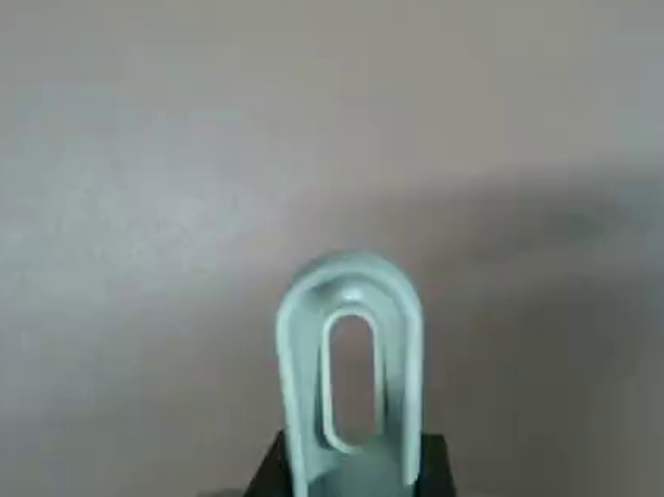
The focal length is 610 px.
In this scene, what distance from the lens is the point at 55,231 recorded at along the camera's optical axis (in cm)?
30.2

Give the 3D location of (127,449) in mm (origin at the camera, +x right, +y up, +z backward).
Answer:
(-98, -98, -304)

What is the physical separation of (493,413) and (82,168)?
232mm

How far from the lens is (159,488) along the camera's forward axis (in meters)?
0.30

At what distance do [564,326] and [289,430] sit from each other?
0.21 meters

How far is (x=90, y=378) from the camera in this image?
303 millimetres

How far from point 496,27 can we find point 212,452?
25.0cm

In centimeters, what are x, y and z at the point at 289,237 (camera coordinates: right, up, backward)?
(-2.0, 0.5, -29.8)

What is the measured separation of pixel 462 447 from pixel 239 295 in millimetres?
134

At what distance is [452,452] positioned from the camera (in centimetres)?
29.9

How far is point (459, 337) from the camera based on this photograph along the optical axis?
297 millimetres

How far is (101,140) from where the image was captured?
300mm

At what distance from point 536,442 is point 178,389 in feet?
0.59

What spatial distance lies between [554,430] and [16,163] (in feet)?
0.96

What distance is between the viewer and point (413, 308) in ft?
0.40

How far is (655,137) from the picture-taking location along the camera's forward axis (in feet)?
0.95

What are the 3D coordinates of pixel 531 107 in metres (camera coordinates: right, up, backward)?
(0.098, 0.069, -0.292)

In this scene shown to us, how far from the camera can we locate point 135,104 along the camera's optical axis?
299 mm
